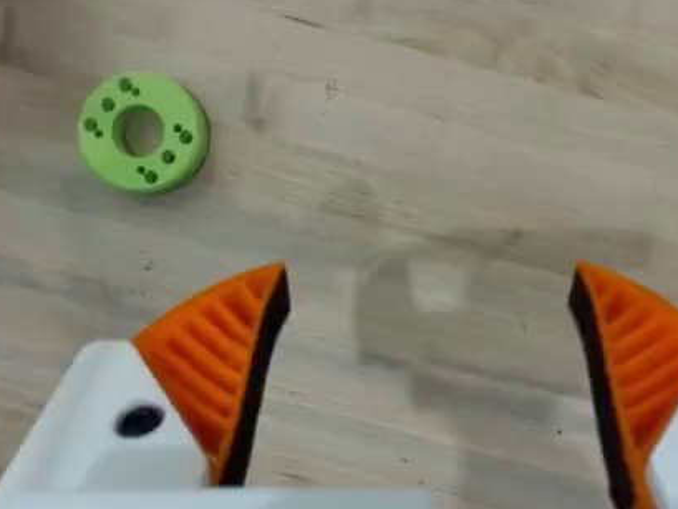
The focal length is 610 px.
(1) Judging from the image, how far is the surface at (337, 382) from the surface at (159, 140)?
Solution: 22.9cm
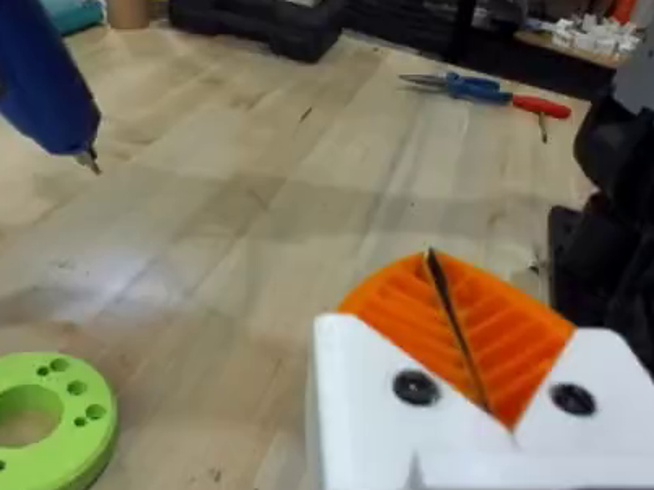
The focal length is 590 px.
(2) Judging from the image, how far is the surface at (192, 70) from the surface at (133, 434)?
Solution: 53.9cm
